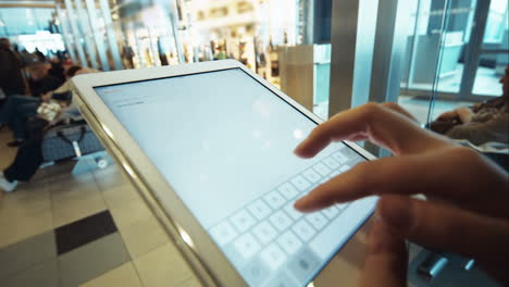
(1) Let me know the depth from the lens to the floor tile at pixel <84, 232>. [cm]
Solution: ~258.8 centimeters
